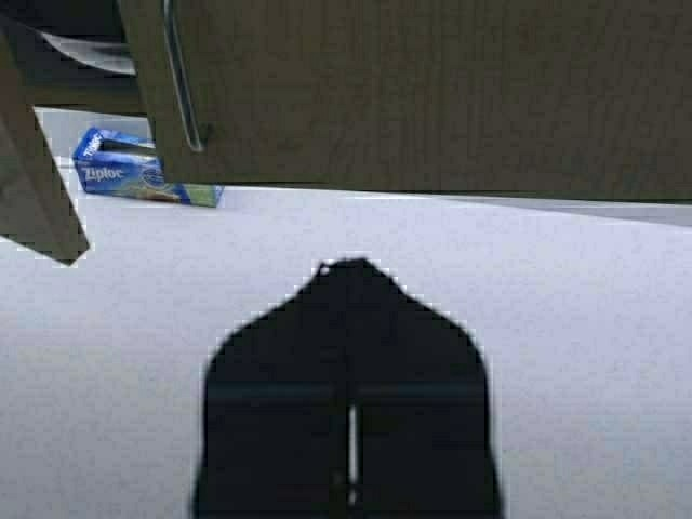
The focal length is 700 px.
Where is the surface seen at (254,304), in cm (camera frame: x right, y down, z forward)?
(-13.4, 7.2, 76.0)

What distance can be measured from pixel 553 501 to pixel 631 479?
78 millimetres

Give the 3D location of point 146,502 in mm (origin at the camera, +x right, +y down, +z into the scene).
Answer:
(-200, 230, 599)

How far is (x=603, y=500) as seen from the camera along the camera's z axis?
606 mm

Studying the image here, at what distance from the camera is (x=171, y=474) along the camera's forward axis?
2.027ft

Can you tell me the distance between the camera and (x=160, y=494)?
60.5 cm

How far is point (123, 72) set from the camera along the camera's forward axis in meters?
0.471

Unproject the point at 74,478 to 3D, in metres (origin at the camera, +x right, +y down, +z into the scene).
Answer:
(-0.270, 0.214, 0.615)

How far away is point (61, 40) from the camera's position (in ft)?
1.568

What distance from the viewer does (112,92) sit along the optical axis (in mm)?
479

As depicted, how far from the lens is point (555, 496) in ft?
1.992

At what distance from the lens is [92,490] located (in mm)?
607

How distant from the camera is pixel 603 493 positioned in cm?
61.1
